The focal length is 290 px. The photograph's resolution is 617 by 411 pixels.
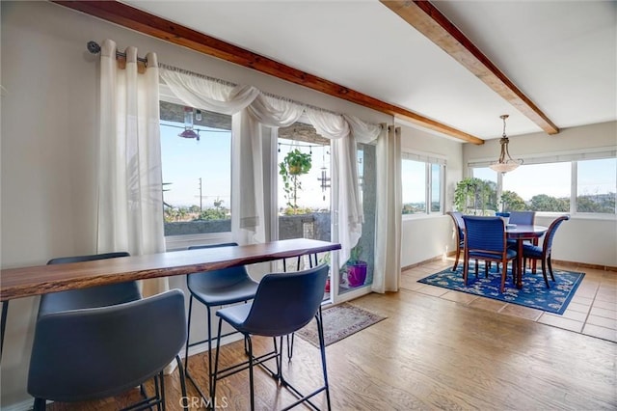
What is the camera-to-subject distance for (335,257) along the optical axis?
3314 mm

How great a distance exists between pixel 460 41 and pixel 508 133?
4.35 metres

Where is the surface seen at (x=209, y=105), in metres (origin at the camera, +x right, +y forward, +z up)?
(-0.76, 2.21, 0.76)

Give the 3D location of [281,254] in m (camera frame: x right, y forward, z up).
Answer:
(-0.16, 1.68, -0.28)

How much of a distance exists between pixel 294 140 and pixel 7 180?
2.19 meters

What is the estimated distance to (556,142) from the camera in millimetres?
5227

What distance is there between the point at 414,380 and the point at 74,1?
3.20m

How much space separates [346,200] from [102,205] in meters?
2.25

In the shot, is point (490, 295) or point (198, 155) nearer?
point (198, 155)

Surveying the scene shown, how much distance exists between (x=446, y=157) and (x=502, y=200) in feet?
4.38

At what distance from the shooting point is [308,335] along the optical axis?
8.63 ft

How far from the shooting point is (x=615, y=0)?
1.83 m

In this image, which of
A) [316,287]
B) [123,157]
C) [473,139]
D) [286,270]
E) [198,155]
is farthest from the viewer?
[473,139]

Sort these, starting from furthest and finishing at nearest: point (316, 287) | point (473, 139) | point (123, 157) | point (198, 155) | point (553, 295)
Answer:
point (473, 139) → point (553, 295) → point (198, 155) → point (123, 157) → point (316, 287)

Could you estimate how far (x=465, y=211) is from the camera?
5914mm

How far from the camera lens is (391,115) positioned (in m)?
4.00

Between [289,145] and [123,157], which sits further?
[289,145]

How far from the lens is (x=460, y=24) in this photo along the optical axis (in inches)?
82.2

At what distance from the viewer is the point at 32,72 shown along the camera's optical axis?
1679mm

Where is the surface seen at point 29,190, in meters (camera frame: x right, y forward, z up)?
(-1.62, 1.68, 0.09)

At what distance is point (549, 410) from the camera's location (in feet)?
5.47

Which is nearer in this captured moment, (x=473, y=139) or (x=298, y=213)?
(x=298, y=213)

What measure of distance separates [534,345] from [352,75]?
291 centimetres
